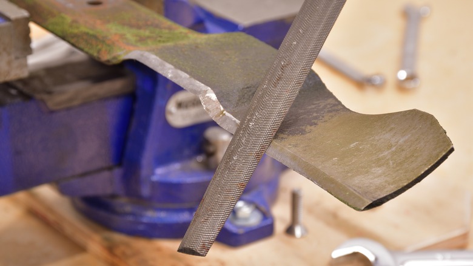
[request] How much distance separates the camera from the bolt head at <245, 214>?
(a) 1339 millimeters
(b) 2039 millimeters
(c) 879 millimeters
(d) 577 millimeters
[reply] (c)
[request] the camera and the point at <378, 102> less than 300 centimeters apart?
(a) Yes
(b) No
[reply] (a)
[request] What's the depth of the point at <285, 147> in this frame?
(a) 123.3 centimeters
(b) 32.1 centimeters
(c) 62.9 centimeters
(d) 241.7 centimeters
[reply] (c)
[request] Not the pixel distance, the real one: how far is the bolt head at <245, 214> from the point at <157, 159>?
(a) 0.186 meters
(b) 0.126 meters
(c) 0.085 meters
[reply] (c)
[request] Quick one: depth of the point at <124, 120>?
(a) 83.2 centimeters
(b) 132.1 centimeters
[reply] (a)
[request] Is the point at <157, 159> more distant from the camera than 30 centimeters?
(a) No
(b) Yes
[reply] (b)
